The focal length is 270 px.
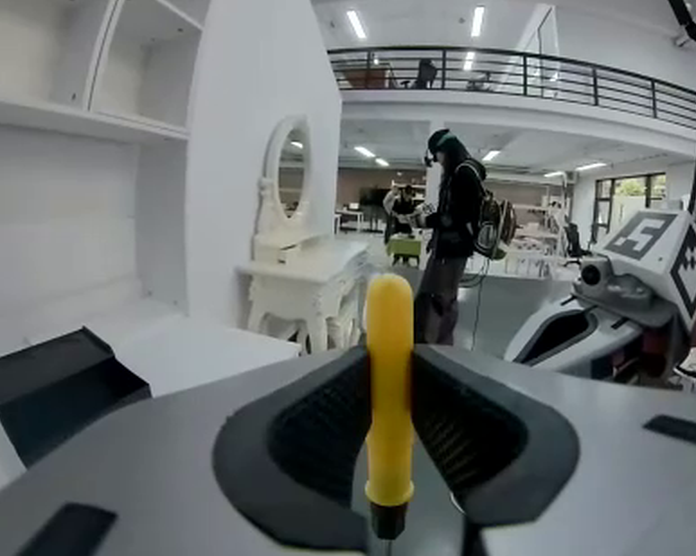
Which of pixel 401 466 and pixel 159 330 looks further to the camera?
pixel 159 330

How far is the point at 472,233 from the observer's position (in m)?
1.48

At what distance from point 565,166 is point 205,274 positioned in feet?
21.00

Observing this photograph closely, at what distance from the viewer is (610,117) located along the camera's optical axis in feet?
8.40

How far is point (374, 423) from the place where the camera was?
123mm

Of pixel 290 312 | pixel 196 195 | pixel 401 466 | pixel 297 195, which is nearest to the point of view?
pixel 401 466

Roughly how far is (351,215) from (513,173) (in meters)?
3.53

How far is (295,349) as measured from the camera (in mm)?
672

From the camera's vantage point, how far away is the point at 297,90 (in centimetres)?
146.4

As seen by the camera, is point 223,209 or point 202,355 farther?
point 223,209

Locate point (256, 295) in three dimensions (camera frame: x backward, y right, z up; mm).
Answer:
(-1345, -447, -95)

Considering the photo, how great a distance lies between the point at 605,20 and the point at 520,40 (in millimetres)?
1724

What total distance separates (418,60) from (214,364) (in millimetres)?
4879

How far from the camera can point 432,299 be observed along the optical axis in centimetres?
164.4

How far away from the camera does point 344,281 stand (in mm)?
1551

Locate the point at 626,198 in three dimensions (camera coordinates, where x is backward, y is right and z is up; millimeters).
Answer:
(-3958, 6125, 1430)

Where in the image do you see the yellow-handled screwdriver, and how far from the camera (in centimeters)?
(391,384), 11.8 centimeters

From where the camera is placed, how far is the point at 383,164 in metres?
5.18
